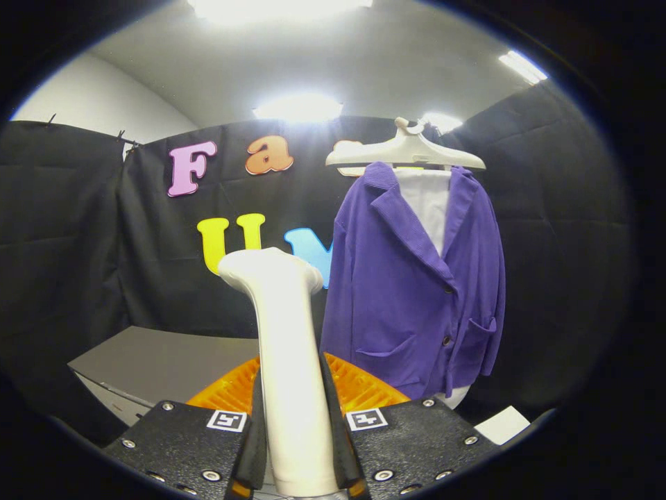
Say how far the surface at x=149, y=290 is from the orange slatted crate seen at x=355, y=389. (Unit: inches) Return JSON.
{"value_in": 42.2}
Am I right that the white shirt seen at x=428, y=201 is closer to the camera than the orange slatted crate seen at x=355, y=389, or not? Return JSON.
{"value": false}
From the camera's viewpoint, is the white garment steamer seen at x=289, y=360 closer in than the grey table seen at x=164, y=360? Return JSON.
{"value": true}
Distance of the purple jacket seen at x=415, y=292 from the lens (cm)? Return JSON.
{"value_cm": 39.1}
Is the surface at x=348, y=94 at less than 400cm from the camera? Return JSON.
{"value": true}
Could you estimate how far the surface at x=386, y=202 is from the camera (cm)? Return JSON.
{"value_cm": 38.2}
